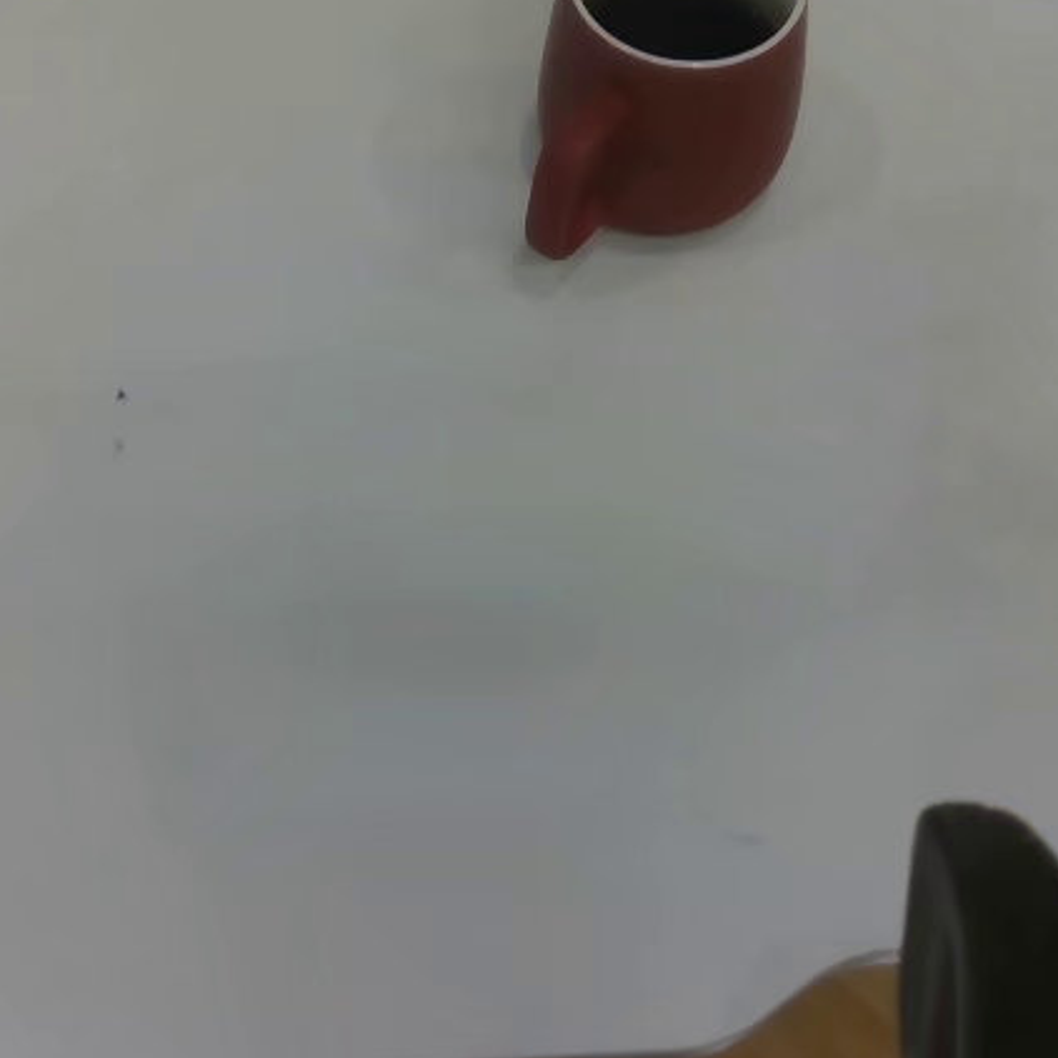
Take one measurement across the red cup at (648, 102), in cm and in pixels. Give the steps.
True size ~ 9.1 cm
Edge pixels: (539, 102), (799, 102)
Size in pixels = 799 - 539 = 260 px
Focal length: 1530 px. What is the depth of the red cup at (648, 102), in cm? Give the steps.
Distance = focal length * true size / size in pixels = 1530 * 9.1 / 260 = 53.5 cm
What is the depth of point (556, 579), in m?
0.511
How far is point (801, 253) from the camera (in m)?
0.568
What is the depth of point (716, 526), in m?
0.519
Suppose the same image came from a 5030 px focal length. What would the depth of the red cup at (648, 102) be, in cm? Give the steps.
Distance = focal length * true size / size in pixels = 5030 * 9.1 / 260 = 176.1 cm
